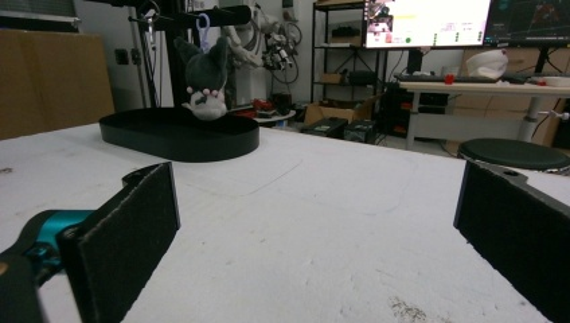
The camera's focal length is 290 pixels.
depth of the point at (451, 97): 2.3 meters
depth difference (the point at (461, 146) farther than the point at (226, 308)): 0.9 meters
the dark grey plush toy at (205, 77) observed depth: 0.4 meters
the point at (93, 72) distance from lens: 2.0 meters
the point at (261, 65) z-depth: 3.1 meters
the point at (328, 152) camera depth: 0.4 meters
